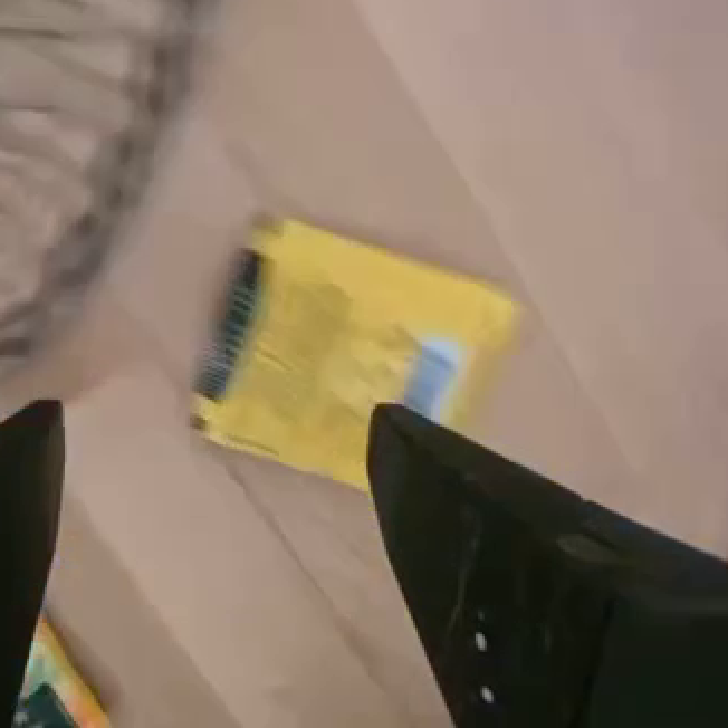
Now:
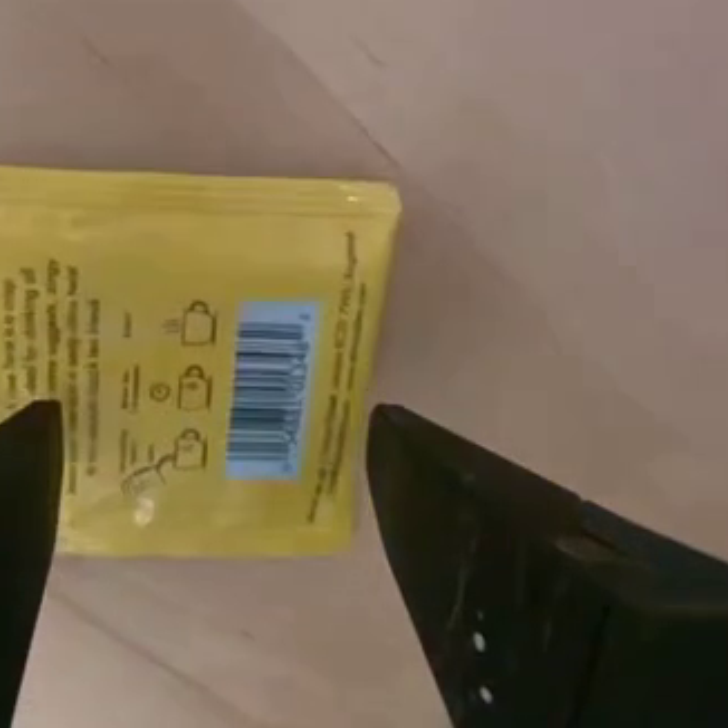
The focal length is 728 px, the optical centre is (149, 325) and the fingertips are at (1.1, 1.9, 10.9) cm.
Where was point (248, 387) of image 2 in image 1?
[413, 384]
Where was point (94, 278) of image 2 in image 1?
[349, 299]
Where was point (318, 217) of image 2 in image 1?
[474, 302]
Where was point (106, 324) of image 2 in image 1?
[346, 327]
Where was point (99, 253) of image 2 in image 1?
[357, 288]
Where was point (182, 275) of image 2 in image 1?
[396, 311]
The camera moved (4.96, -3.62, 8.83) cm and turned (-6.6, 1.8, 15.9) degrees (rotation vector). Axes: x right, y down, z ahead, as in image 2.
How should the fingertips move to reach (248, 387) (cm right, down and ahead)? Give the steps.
Match in image 1: (413, 384)
Lens distortion: small
Corrected for the turn = (413, 384) rotated by (6.6, -1.8, -15.9) degrees = (383, 230)
Disparity in y = 230 - 387 = -157 px
Pixels from centre = 230 - 325 = -95 px
Depth = (focal length * move down - pixels from centre * move ahead) / disparity = (728 * (-3.62) - (-95) * 8.83) / (-157) = (-2635.36 - (-838.85)) / (-157) = -1796.51 / (-157) = 11.4 cm
Right of the camera = (x - centre x) * depth / focal length = (248 - 149) * 11.4 / 728 = 1.6 cm
Down from the camera = (y - centre y) * depth / focal length = (387 - 325) * 11.4 / 728 = 1.0 cm
From the fingertips = (right, down, depth) - fingertips = (1.6, 1.0, 11.4) - (1.1, 1.9, 10.9) = (0.5, -0.9, 0.5) cm
If I closed now, would that point be between the fingertips? maybe
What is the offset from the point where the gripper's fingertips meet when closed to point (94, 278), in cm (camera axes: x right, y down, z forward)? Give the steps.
Match in image 1: (349, 299)
Lens distortion: small
Corrected for the turn = (349, 299) rotated by (6.6, -1.8, -15.9) degrees = (301, 165)
Disparity in x = 301 - 94 = 207 px
Pixels from centre = 301 - 149 = 152 px
Depth = (focal length * move right - pixels from centre * move ahead) / disparity = (728 * 4.96 - 152 * 8.83) / 207 = (3610.88 - 1342.16) / 207 = 2268.72 / 207 = 11.0 cm
Right of the camera = (x - centre x) * depth / focal length = (94 - 149) * 11.0 / 728 = -0.8 cm
Down from the camera = (y - centre y) * depth / focal length = (278 - 325) * 11.0 / 728 = -0.7 cm
From the fingertips = (right, down, depth) - fingertips = (-0.8, -0.7, 11.0) - (1.1, 1.9, 10.9) = (-1.9, -2.6, 0.1) cm
If I closed now, would that point be between the fingertips? no
